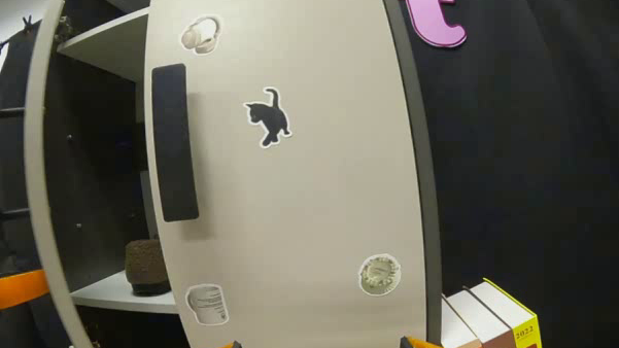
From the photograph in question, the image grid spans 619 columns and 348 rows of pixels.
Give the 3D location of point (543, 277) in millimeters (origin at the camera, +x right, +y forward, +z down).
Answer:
(628, 678, 306)

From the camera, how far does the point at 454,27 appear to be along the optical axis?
787 mm

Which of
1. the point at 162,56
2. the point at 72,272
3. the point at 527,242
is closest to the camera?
the point at 162,56

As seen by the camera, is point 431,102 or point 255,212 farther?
point 431,102

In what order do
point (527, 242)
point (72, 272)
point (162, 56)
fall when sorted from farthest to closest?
point (527, 242) → point (72, 272) → point (162, 56)

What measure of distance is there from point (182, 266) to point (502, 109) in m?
0.829

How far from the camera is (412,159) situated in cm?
30.0

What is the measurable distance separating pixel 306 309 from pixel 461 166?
61.7 centimetres

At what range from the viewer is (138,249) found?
40.1cm

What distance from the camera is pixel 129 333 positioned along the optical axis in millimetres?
481

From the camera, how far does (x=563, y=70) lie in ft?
2.288

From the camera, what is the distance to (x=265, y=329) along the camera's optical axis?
0.963 ft

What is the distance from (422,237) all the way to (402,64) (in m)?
0.194

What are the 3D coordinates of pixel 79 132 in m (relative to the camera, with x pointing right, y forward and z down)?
(-0.407, 0.477, -0.090)

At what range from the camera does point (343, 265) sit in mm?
297

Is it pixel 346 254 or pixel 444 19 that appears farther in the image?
pixel 444 19

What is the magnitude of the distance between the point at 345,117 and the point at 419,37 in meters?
0.677

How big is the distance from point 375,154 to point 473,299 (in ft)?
0.981

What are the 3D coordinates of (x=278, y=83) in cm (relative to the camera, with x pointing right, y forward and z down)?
(-2.8, 29.0, -9.4)

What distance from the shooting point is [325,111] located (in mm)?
294

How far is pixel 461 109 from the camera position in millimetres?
763

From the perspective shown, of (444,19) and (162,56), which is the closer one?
(162,56)

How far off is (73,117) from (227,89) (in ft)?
1.241
